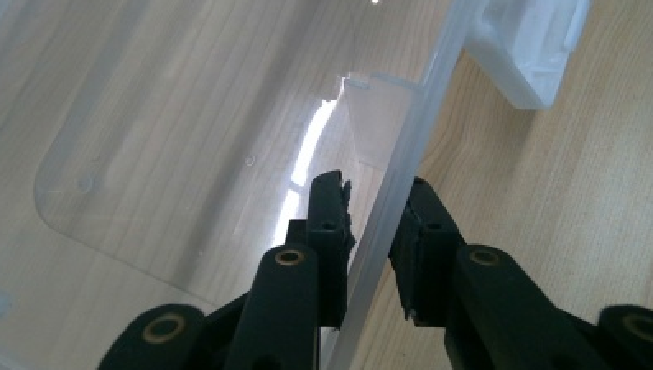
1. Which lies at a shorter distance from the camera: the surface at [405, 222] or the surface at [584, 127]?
surface at [405, 222]
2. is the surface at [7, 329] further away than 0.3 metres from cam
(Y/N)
N
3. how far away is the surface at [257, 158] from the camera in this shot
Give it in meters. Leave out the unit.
0.185
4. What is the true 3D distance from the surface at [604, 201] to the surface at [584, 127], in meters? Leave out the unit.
0.036
